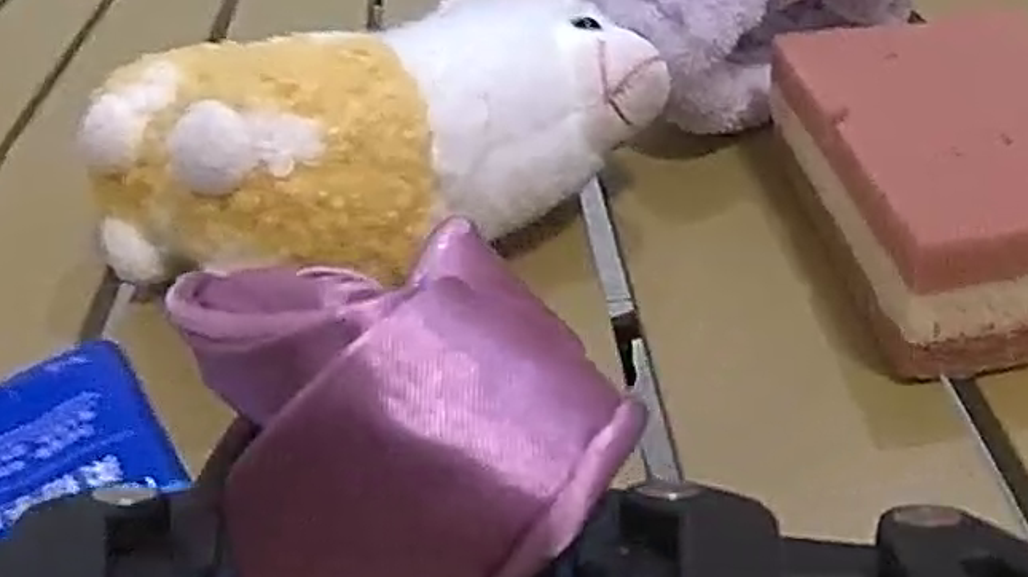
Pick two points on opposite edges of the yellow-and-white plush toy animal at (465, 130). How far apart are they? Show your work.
Actual size ≈ 13.5 cm
Endpoints: (96, 204), (668, 90)
Apparent size = sqrt((668 - 96)^2 + (204 - 90)^2) = 583 px
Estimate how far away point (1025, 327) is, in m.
0.196
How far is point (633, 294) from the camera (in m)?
0.249
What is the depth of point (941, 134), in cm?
22.2
